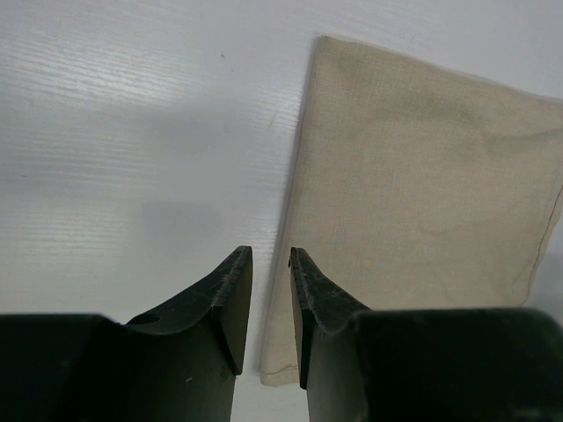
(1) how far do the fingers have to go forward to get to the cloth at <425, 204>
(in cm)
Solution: Estimated 9.4 centimeters.
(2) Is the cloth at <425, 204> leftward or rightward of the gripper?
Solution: Right.
